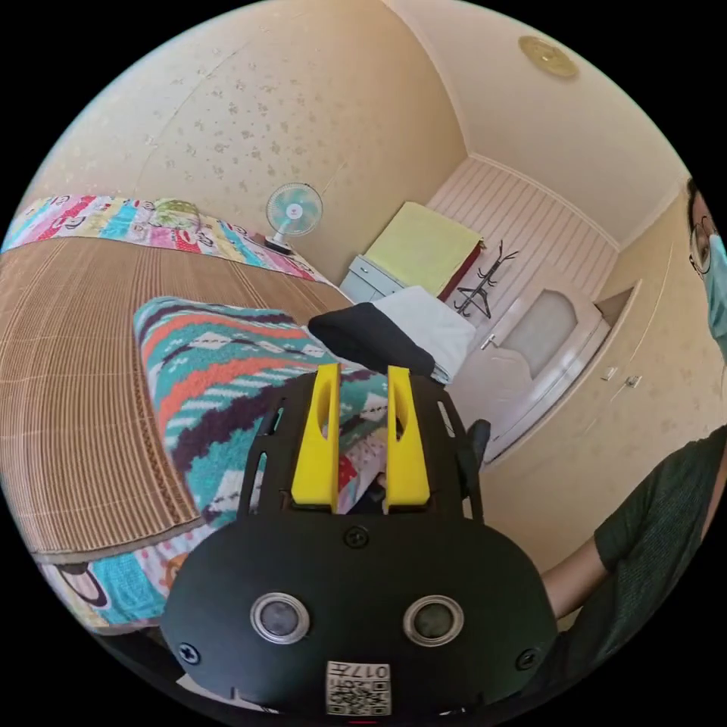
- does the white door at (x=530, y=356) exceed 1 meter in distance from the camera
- yes
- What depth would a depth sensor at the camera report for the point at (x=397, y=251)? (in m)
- Looks like 2.15 meters.
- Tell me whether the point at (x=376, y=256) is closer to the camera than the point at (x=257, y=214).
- no
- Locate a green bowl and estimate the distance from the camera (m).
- I don't see the green bowl anywhere in the frame.
